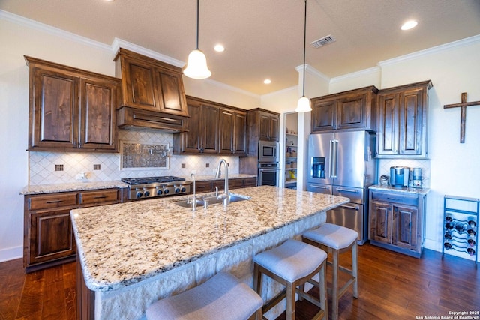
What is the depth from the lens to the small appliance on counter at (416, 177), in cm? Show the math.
Opposite edges: (416, 167), (416, 187)
Real size parallel to the image plane ≈ 30.5 cm
Apparent size = 187 − 167 = 20 px
Focal length ≈ 210 px
Depth = focal length × real size ÷ apparent size = 210 × 30.5 ÷ 20 = 320.2 cm
